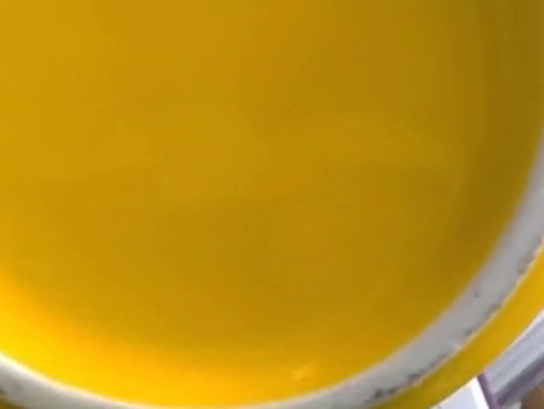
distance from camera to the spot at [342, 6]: 7.6 centimeters
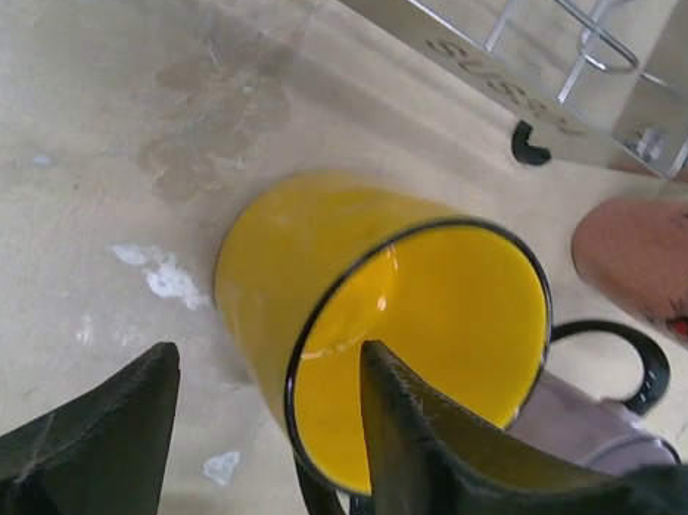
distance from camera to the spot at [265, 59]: 20.0 centimeters
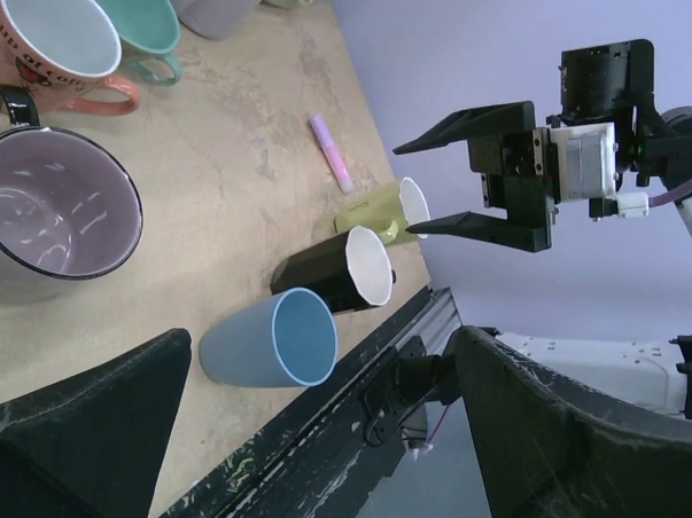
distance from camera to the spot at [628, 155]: 38.4 centimeters
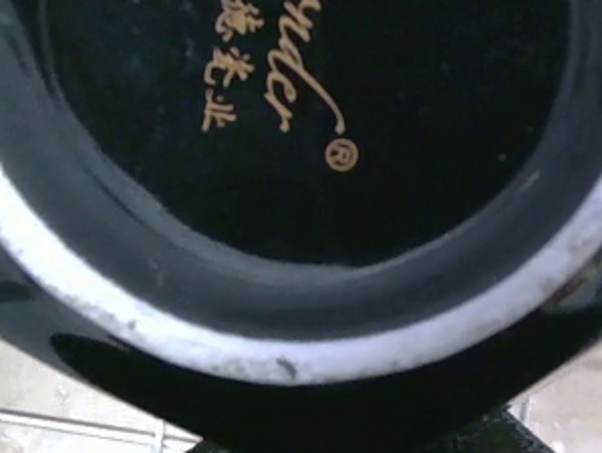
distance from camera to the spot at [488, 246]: 7.1 centimeters
